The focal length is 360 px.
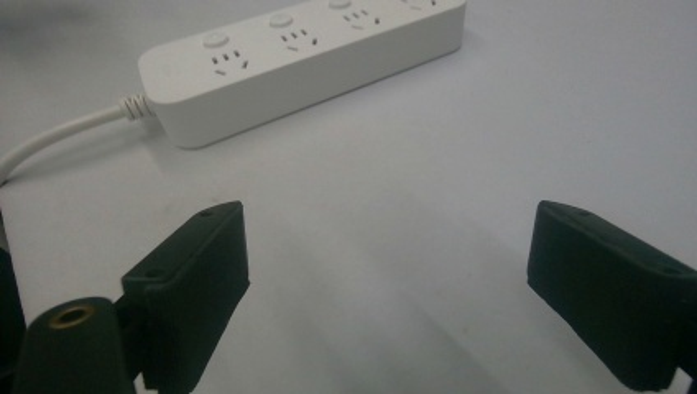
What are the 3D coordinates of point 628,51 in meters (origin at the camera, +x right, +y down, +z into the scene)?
(0.190, -0.098, 0.240)

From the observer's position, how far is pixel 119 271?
0.154 metres

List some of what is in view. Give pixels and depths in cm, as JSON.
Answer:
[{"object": "power strip", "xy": [304, 56], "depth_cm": 19.7}]

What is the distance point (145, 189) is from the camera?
18.5 centimetres

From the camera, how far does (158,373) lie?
6.3 cm

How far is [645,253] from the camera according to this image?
6.8 cm

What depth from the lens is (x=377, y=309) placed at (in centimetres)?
13.8

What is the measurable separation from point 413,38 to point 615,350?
7.83 inches

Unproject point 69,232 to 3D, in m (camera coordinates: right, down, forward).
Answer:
(-0.133, 0.017, 0.170)

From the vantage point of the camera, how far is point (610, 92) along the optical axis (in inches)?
8.37

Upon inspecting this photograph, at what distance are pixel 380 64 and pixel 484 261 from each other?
0.452ft

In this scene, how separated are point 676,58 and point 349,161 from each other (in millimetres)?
229

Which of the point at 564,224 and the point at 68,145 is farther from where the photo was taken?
the point at 68,145

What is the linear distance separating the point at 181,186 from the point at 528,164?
0.584 ft

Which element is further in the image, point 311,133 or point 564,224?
point 311,133

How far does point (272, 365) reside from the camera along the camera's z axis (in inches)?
4.99

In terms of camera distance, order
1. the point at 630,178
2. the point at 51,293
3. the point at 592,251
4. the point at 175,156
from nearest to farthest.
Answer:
the point at 592,251
the point at 51,293
the point at 630,178
the point at 175,156

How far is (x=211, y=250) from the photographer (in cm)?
7.4
